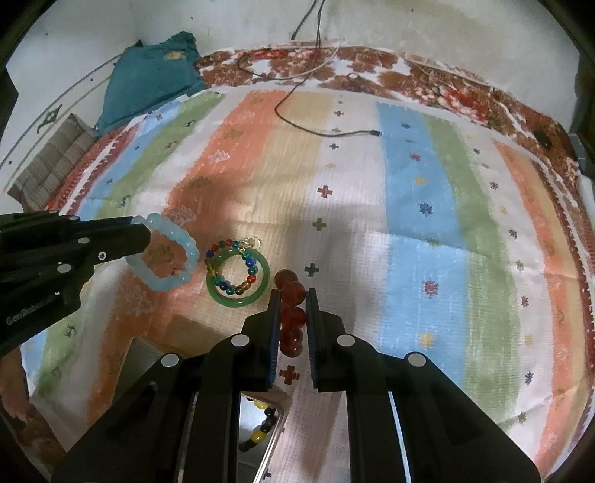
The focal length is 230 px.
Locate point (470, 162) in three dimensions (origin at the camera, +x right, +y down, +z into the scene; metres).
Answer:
(0.351, -0.164, 0.341)

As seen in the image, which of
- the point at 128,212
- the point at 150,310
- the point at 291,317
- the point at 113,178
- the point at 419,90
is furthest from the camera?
the point at 419,90

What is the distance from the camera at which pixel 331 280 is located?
237mm

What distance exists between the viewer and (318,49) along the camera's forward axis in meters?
0.590

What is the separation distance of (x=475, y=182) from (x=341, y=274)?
0.319 metres

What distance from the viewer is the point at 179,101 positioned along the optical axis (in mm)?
500

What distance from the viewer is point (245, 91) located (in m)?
0.488

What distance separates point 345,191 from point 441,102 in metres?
0.518

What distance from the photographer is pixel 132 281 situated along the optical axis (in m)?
0.234

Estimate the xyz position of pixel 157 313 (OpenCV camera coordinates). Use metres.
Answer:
(-0.159, 0.080, 0.218)

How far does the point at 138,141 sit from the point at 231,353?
599 mm

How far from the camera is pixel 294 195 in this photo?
297 millimetres

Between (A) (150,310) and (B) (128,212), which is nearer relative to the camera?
(A) (150,310)

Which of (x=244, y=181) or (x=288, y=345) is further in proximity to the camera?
(x=244, y=181)

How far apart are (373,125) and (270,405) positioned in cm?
45.8

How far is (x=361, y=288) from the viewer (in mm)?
228

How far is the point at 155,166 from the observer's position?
1.166 feet

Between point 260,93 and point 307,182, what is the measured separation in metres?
0.352

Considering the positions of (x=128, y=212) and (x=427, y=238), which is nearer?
(x=427, y=238)

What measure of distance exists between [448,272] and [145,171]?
518 millimetres

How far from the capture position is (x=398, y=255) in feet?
0.783

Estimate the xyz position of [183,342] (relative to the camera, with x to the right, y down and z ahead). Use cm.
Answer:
(-12.1, 10.5, 20.7)

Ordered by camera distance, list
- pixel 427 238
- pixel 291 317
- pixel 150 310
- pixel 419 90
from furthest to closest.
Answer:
pixel 419 90 > pixel 427 238 > pixel 150 310 > pixel 291 317
